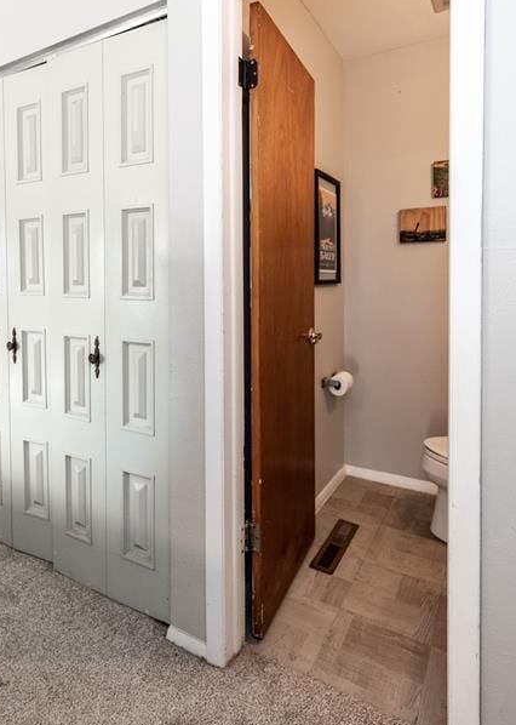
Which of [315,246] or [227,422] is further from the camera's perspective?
[315,246]

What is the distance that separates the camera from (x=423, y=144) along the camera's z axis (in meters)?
2.47

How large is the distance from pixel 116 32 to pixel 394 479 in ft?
8.83

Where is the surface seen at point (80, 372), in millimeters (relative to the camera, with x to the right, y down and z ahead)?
(-706, 35, 1745)

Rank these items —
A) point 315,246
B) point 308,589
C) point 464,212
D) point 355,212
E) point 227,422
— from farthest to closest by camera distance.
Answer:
point 355,212 > point 315,246 > point 308,589 > point 227,422 > point 464,212

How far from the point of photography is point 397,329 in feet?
8.87

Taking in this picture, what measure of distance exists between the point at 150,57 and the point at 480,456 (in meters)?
1.56

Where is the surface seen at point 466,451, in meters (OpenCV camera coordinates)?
(0.49, 0.20, 1.05)

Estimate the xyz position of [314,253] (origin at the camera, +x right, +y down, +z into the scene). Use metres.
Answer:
(0.29, -0.56, 2.17)

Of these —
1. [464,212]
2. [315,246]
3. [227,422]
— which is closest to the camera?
[464,212]

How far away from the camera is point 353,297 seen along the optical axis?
2.82 metres

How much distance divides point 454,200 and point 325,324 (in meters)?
1.56

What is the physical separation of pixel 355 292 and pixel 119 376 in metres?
1.73

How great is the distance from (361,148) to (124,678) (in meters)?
2.84

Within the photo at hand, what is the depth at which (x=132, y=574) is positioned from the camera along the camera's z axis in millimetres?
1695

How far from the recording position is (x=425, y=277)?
2.59m

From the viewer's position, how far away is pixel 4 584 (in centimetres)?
184

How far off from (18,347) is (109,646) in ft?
4.01

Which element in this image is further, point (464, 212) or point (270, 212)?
point (270, 212)

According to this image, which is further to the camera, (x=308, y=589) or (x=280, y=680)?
(x=308, y=589)

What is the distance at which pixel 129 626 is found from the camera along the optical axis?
64.6 inches

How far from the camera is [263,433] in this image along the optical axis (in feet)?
5.09

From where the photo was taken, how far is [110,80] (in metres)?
1.47
